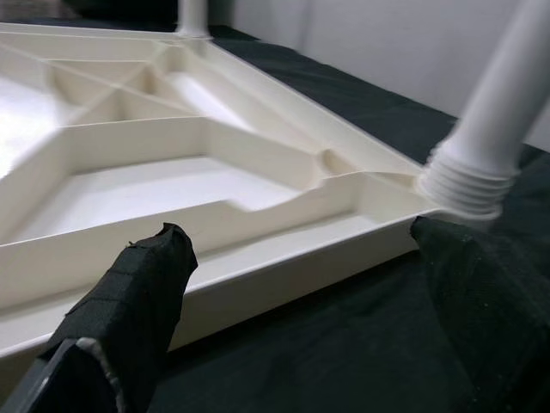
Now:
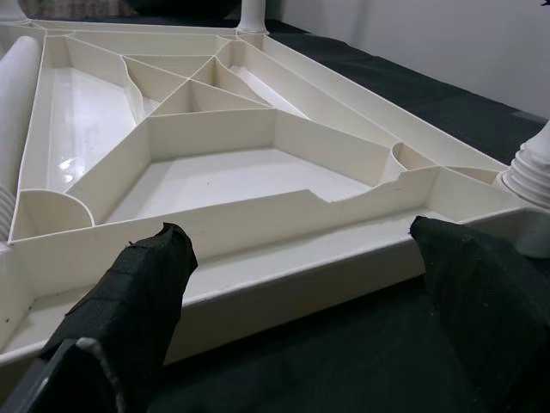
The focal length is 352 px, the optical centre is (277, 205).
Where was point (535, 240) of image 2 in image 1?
hidden
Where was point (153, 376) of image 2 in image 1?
on the gripper
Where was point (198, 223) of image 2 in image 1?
[103, 239]
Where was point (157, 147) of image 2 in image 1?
[77, 158]
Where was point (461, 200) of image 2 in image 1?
[383, 204]
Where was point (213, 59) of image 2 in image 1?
[148, 65]
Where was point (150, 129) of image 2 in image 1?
[68, 140]
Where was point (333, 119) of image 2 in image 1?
[269, 126]
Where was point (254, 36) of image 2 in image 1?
[195, 42]
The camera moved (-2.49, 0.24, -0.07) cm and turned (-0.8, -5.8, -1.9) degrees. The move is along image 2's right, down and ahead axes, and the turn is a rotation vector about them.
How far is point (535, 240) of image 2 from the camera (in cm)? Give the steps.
In image 1: hidden, so can't triangulate
Depth by eye ≈ 21.0 cm
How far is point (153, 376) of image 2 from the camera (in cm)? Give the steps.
In image 1: it moves with the camera, so can't triangulate
Depth by eye ≈ 7.4 cm
